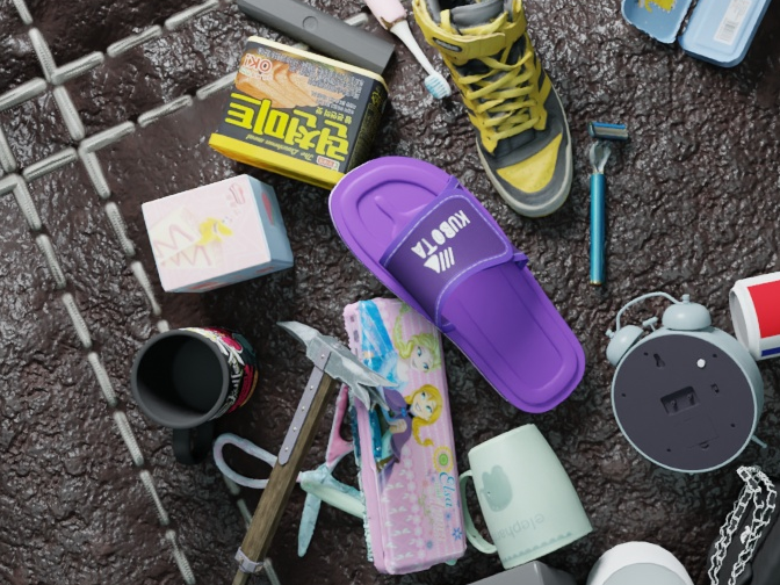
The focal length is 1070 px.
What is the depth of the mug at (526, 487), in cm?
91.7
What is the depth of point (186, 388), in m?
0.876
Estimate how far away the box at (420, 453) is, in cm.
92.6
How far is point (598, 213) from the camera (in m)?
0.930
